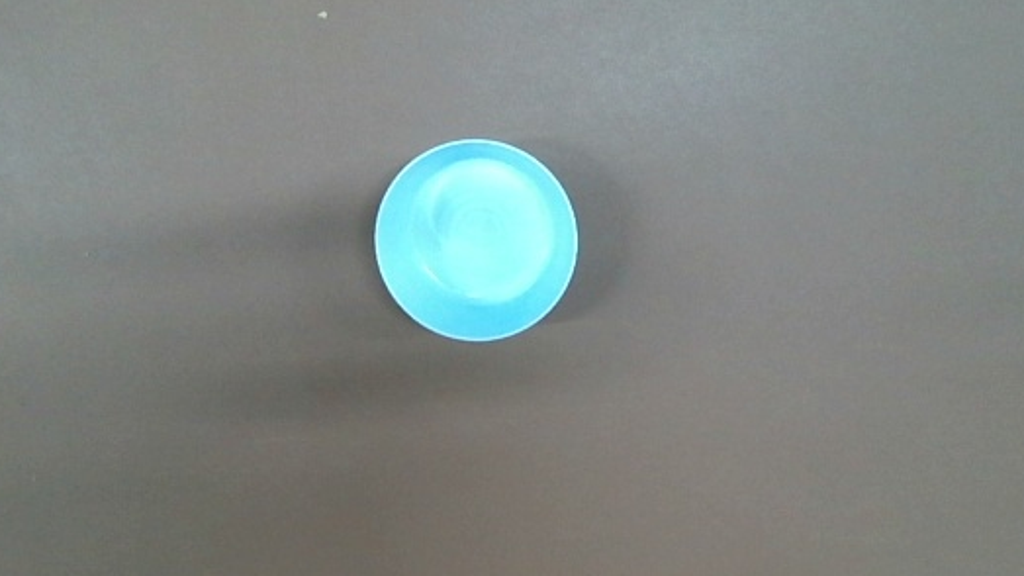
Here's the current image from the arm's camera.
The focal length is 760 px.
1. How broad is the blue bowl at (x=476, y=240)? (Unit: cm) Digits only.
12.1
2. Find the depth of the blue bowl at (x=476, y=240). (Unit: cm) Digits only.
48.9
